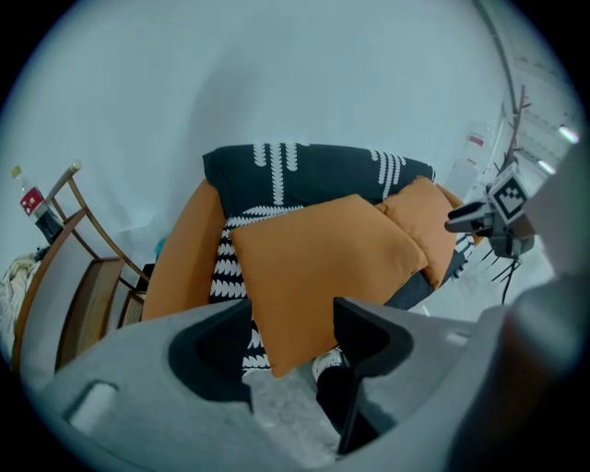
Question: Taking 800 mm as the threshold, is the surface at (417, 250) beyond it from the camera? Reply YES or NO.
Answer: NO

Question: The surface at (240, 350) — depth? Tell me briefly.
Answer: The surface at (240, 350) has a depth from the camera of 67 mm.

Question: At what distance from the camera does the surface at (383, 205) appear? Tell me briefly.
Answer: Relative to the camera, the surface at (383, 205) sits at a depth of 469 mm.

Question: So how far away from us is the surface at (243, 219) in this picture? Tell me briefly.
Answer: In camera coordinates, the surface at (243, 219) has a depth of 558 mm.

